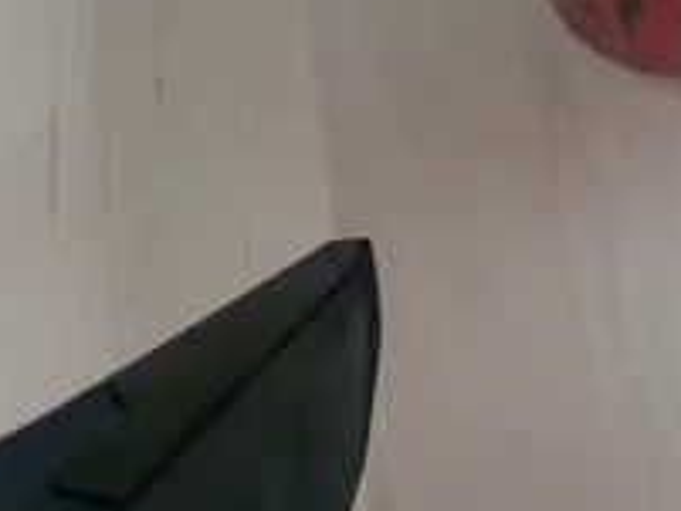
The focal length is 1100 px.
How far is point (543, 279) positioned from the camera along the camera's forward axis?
0.738ft

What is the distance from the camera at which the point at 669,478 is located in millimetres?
213

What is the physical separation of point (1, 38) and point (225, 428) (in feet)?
0.682

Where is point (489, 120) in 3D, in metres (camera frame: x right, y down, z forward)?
(0.032, -0.029, 0.233)

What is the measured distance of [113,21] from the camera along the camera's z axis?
257mm

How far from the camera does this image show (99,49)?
25.6 centimetres

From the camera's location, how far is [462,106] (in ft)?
0.771

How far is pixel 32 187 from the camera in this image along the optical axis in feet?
0.832

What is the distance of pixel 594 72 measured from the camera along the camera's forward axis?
0.229 metres

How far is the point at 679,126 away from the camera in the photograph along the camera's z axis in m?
0.223

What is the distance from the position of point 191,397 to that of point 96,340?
0.172 metres

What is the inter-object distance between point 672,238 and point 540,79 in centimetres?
4.5

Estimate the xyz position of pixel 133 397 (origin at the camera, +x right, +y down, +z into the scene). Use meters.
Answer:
(-0.013, 0.009, 0.077)

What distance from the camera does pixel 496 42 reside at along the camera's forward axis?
0.236 meters

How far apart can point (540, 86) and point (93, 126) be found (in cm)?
9.7

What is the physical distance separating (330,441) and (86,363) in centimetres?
15.8

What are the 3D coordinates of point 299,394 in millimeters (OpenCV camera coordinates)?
(-2, 10, 86)

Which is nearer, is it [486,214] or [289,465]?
[289,465]

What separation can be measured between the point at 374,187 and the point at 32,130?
0.077 metres
